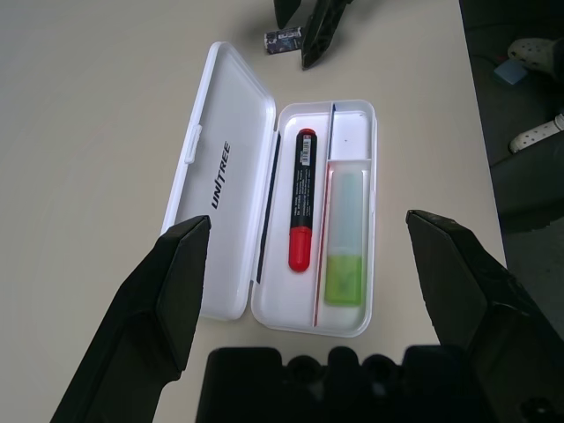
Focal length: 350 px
Find which of point (77, 322) and point (525, 367) lies farther from the camera. Tell me briefly.

That would be point (77, 322).

